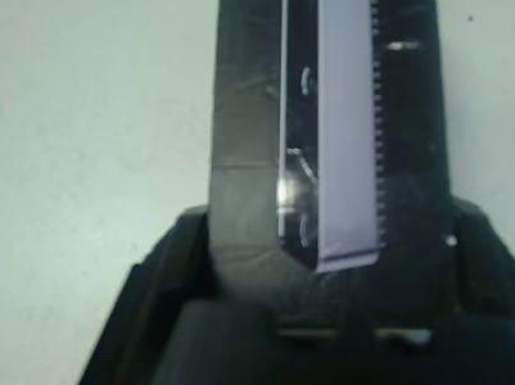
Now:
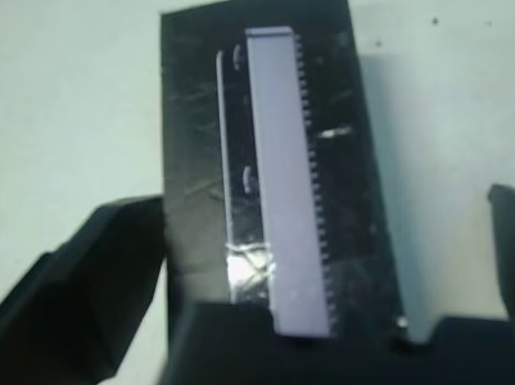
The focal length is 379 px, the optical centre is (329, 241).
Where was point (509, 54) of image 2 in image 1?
[513, 74]
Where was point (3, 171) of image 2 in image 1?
out of view
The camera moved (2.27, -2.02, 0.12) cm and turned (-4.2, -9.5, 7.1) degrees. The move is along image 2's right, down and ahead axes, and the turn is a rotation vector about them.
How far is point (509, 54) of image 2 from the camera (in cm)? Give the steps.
In image 1: (513, 74)
Lens distortion: small
With the camera's turn undone = (513, 74) rotated by (4.2, 9.5, -7.1) degrees = (580, -9)
Parallax in x = 580 - 509 = 71 px
Pixels from centre = 580 - 329 = 251 px
Depth = (focal length * move right - pixels from centre * move ahead) / parallax = (379 * 2.27 - 251 * 0.12) / 71 = (860.33 - 30.12) / 71 = 830.21 / 71 = 11.7 cm
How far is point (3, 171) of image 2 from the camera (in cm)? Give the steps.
In image 1: out of view, so can't triangulate
Estimated depth: about 13.4 cm
